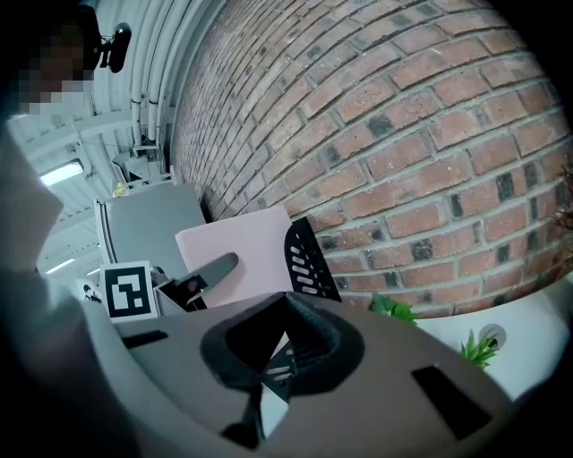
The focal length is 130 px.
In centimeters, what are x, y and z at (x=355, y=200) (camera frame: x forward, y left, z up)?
(24.4, -13.7, 5.2)

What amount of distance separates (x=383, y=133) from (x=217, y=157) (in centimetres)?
62.0

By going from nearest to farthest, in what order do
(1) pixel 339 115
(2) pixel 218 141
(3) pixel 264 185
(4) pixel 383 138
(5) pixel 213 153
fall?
(4) pixel 383 138, (1) pixel 339 115, (3) pixel 264 185, (2) pixel 218 141, (5) pixel 213 153

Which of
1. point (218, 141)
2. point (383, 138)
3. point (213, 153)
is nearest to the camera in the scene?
point (383, 138)

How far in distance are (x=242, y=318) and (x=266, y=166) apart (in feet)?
1.236

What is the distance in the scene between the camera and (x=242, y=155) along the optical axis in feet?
1.369

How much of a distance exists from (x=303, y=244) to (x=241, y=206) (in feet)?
1.105

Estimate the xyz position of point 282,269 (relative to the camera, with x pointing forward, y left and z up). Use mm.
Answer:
(252, 7, -81)

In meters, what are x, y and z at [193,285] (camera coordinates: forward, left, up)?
(0.145, 0.117, -0.075)

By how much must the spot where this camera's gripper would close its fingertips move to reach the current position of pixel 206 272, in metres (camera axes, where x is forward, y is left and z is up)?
(0.053, 0.099, -0.007)

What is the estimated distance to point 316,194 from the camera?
29.6 cm

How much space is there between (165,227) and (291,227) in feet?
2.121

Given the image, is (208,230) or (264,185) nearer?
(208,230)

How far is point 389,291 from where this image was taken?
24.1 centimetres

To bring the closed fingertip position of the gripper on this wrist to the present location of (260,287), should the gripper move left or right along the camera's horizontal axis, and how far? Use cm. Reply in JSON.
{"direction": "left", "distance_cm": 3.6}

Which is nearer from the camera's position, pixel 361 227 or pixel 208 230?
pixel 208 230

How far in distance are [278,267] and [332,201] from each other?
6.87 inches

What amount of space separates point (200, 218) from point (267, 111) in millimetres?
610

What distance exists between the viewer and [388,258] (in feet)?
0.758

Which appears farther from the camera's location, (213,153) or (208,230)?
(213,153)

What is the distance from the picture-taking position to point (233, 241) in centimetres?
21.3

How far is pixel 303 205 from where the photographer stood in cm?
32.7

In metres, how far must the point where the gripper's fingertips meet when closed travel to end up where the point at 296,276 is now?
0.148

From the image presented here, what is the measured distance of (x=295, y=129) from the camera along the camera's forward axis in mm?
272

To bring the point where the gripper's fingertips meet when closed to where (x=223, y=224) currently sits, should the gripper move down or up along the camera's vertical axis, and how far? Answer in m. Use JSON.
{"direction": "up", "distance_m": 0.057}

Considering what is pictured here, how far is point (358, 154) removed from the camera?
212mm

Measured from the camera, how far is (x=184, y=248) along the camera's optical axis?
167 millimetres
